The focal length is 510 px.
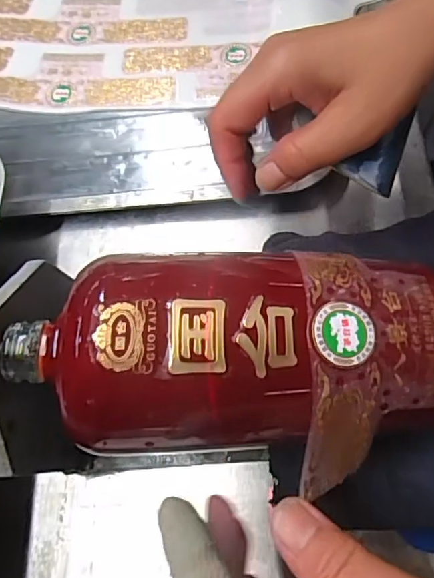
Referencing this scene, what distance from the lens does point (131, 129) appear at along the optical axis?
1.294 ft

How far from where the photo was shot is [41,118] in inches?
16.24

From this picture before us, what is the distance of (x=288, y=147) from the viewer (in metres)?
0.237

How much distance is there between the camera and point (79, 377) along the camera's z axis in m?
0.218

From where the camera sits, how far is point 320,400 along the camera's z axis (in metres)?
0.202

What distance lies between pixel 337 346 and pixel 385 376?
0.077 ft

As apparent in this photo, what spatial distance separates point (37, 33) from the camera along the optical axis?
0.442m

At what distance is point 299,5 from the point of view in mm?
389

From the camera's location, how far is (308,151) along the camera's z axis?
234 mm

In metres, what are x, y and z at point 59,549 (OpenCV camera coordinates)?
(-0.087, 0.140, 0.323)

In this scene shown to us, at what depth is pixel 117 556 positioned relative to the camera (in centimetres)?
31.7

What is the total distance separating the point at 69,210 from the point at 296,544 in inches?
10.21

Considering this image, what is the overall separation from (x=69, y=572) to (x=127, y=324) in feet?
0.626

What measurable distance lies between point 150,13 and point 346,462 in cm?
40.0

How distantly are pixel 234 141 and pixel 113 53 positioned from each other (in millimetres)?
239

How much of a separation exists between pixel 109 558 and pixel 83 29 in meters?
0.405

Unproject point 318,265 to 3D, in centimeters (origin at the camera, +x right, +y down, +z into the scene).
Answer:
(4.5, -1.3, 22.1)

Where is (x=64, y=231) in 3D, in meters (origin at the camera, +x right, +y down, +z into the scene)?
(-0.111, -0.047, 0.377)
